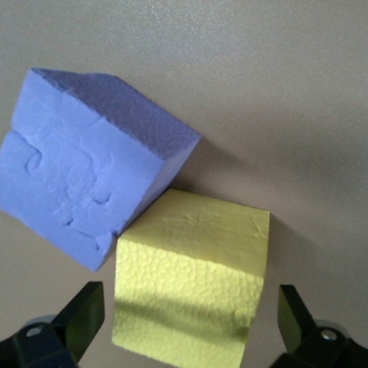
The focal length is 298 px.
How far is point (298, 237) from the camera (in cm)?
16.7
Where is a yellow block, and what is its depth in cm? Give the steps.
Pixel: (190, 287)
Endpoints: (116, 264), (260, 297)
Apparent size = sqrt((260 - 116)**2 + (297 - 264)**2) = 148 px
Physical size ~ 5.9 cm
Depth = focal length * physical size / apparent size = 298 * 5.9 / 148 = 11.9 cm
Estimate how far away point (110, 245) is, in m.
0.120
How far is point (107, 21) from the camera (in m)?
0.149
